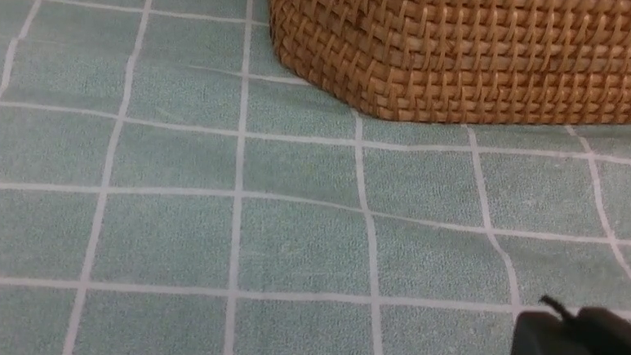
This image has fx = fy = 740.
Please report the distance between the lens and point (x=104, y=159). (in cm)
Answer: approx. 26.4 centimetres
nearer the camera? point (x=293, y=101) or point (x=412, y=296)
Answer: point (x=412, y=296)
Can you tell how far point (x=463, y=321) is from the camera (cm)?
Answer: approx. 23.9 centimetres
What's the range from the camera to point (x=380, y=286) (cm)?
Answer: approx. 24.3 centimetres
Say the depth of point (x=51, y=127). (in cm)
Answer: approx. 27.1 centimetres
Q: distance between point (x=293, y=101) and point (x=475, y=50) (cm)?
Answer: approx. 7.5 centimetres
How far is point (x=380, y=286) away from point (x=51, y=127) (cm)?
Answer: approx. 13.4 centimetres
